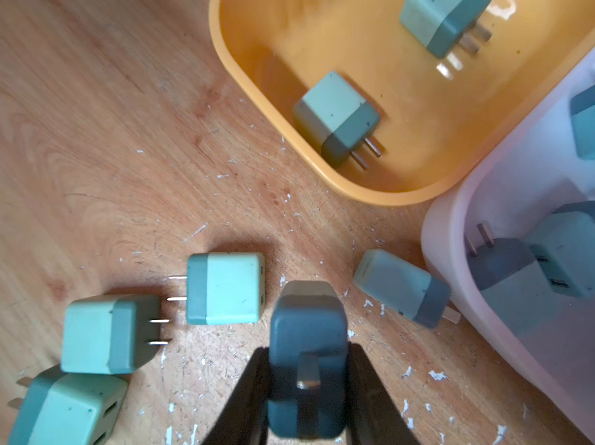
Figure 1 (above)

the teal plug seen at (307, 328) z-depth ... 7.8 cm
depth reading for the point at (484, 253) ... 15.6 cm
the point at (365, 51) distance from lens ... 19.1 cm
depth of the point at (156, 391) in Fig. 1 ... 17.9 cm
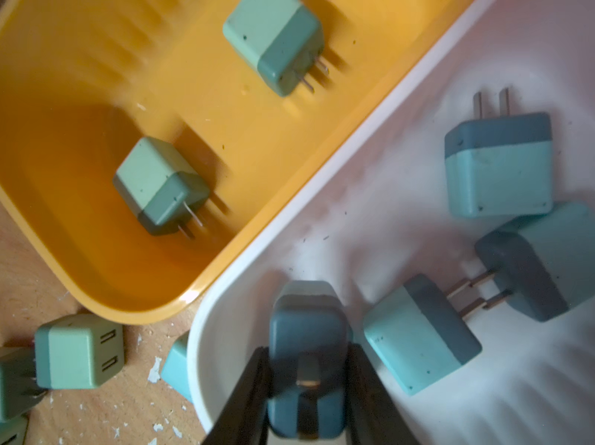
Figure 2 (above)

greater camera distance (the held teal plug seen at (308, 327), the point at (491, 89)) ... The point at (491, 89)
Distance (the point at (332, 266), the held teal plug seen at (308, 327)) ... 8.2 cm
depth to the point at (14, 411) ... 19.5 cm
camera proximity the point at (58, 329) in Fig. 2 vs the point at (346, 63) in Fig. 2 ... The point at (346, 63) in Fig. 2
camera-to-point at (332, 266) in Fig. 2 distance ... 16.0 cm
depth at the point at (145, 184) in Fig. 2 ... 15.5 cm
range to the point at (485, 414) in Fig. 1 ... 16.7 cm
